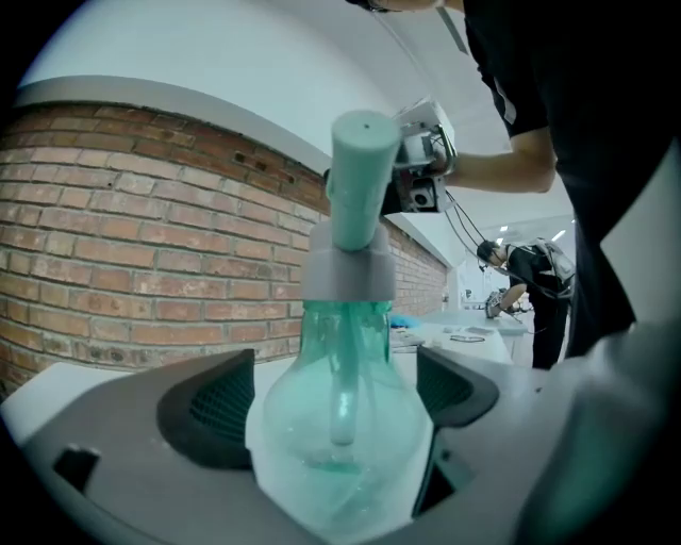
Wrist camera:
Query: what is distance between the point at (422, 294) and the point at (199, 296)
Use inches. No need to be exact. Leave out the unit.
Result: 65
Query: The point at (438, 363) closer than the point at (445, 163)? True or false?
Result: true
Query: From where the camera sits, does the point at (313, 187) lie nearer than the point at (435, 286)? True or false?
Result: true
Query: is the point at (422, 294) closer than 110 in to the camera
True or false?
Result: true
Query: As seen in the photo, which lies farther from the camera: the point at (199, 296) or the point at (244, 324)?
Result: point at (244, 324)
